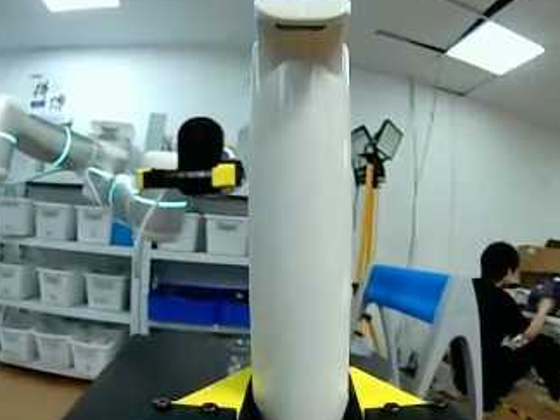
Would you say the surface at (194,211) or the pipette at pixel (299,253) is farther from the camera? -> My answer is the surface at (194,211).
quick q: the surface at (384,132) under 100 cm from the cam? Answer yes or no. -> No.
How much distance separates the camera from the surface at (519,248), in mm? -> About 2890 mm from the camera.
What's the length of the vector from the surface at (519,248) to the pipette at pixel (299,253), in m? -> Somewhere around 3.610 m.
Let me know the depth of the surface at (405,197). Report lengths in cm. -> The camera is 292.7 cm from the surface at (405,197).
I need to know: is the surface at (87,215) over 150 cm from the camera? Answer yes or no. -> Yes.
